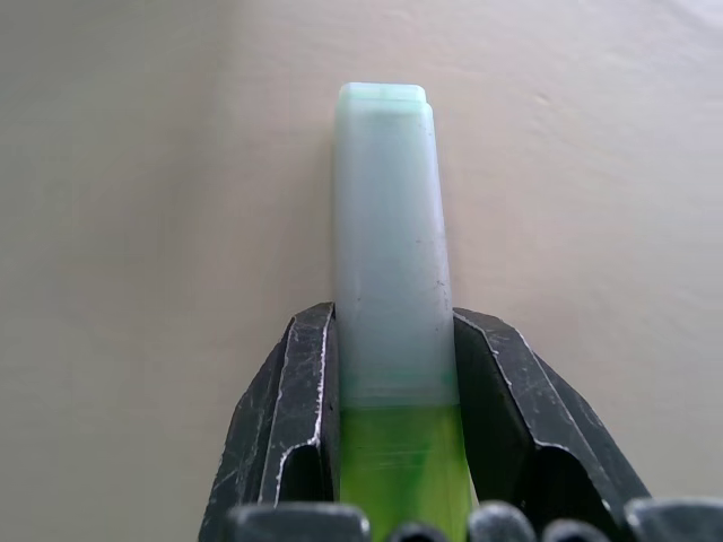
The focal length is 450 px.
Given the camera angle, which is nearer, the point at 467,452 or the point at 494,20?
the point at 467,452

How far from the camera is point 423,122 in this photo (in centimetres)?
10.6

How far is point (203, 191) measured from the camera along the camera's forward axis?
0.363 feet

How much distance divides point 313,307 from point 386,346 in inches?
0.66

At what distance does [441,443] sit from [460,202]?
0.064 m

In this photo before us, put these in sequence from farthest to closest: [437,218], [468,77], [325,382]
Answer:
[468,77], [437,218], [325,382]

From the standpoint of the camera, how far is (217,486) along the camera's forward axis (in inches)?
2.20

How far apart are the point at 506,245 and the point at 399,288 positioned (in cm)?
4.2

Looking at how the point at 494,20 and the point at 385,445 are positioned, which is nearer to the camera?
the point at 385,445

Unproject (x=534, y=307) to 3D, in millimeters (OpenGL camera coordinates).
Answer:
(44, -9, -111)

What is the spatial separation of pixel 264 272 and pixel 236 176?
2.6 cm

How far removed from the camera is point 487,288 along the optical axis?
112mm

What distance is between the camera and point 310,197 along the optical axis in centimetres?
11.5

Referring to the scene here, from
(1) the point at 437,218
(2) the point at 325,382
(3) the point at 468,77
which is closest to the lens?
(2) the point at 325,382

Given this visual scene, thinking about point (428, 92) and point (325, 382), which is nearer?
point (325, 382)

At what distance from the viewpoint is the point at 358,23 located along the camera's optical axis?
5.25 inches

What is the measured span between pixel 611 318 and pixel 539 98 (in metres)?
0.069

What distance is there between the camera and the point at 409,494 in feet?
0.258

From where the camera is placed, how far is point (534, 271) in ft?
0.375

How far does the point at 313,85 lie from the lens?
0.411 ft

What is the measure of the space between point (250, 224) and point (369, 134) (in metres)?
0.036

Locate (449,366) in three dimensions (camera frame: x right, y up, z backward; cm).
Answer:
(1.8, -1.8, -8.6)

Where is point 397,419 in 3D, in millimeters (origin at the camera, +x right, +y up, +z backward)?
(7, -27, -81)
